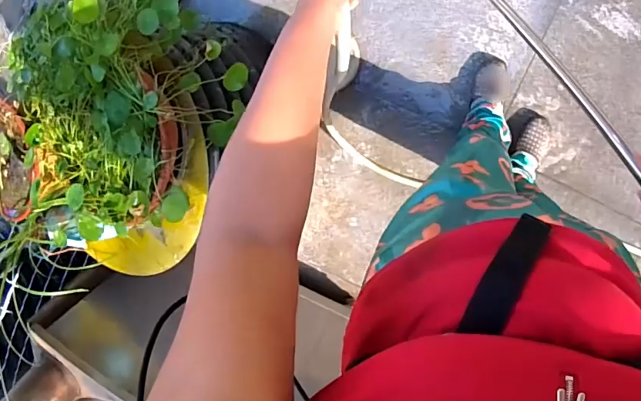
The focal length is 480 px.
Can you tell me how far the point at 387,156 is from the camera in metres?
1.36

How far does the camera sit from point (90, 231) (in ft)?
2.57

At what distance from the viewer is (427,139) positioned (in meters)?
1.33

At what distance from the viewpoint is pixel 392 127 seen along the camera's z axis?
1323mm

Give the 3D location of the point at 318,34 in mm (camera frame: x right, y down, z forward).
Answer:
(-6, -154, 426)

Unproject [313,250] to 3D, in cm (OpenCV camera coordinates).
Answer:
(-2.6, 16.4, 155.4)

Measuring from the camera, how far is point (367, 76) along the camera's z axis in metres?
1.28

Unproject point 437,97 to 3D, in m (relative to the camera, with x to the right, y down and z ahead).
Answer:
(0.318, -0.286, 1.260)

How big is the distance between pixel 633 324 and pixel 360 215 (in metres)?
1.14

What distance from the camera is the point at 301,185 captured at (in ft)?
1.39

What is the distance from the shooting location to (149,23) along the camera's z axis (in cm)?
74.4

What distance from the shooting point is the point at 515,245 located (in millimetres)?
366

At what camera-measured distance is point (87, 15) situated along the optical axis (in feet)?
2.25
